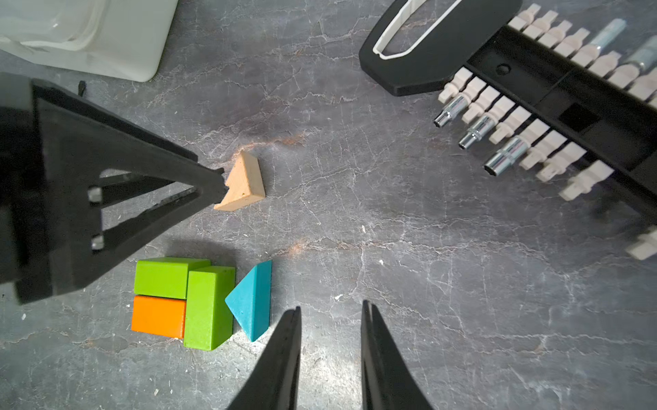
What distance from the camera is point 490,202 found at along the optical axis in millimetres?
187

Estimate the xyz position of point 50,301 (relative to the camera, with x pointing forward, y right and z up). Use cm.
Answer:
(28.8, -34.2, -12.0)

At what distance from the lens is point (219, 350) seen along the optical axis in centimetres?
22.7

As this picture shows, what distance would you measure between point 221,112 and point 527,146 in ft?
0.925

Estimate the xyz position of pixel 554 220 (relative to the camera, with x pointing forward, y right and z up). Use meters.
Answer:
(0.175, 0.176, -0.015)

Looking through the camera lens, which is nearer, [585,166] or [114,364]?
[585,166]

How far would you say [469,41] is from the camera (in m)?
0.183

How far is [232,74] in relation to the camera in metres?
0.263

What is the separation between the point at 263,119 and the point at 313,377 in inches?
9.34

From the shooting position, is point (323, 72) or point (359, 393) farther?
point (323, 72)

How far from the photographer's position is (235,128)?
0.253m

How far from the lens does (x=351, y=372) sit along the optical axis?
196 mm

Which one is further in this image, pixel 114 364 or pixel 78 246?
pixel 114 364

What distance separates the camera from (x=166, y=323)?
211mm

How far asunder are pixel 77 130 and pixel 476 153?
0.246 m

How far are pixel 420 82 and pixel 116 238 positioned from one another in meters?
0.225

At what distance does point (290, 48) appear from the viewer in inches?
9.81

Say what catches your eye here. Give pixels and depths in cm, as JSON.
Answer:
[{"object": "teal prism", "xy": [250, 302], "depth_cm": 19.4}, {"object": "tan prism", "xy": [244, 185], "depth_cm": 21.2}, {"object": "orange cuboid", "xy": [157, 316], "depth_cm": 21.4}, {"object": "green cuboid", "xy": [209, 307], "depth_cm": 20.3}]
